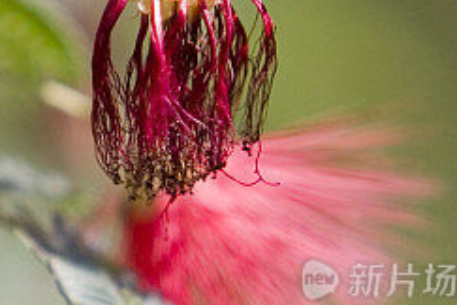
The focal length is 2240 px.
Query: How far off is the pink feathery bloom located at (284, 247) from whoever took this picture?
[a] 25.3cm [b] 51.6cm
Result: a
